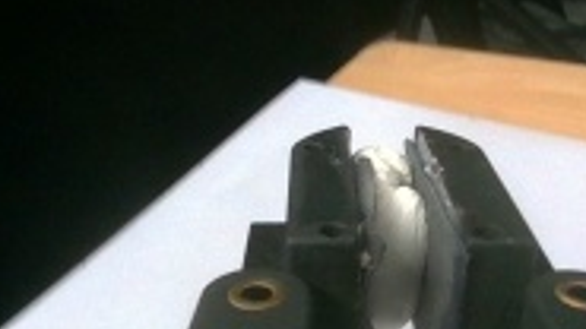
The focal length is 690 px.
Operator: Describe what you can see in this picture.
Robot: Two black gripper fingers pinch a lumpy white object above a flat white surface, with a light wooden surface behind it and a dark area to the left.
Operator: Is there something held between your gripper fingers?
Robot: Yes, there is.
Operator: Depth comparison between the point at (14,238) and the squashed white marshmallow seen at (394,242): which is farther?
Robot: point at (14,238)
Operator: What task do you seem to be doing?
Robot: I seem to be gripping a soft-looking white object, perhaps to pick it up or move it.
